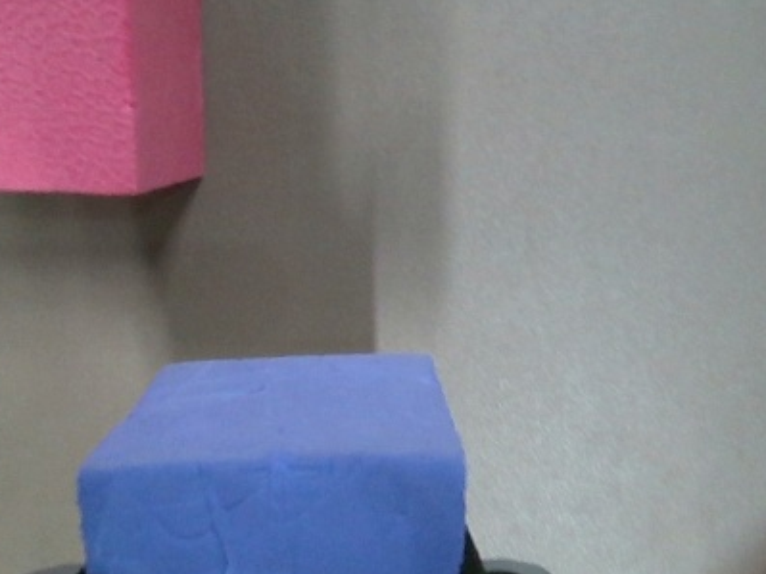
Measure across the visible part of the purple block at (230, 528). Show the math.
True span ≈ 6.0 cm
Edge pixels: (83, 528), (463, 528)
Span in the image = 463 - 83 = 380 px
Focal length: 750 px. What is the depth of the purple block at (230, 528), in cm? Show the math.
Distance = focal length × true span / span in the image = 750 × 6.0 / 380 = 11.8 cm
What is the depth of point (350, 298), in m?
0.222
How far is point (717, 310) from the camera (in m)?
0.217
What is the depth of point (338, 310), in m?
0.223
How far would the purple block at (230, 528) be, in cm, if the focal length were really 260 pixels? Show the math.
Distance = focal length × true span / span in the image = 260 × 6.0 / 380 = 4.1 cm
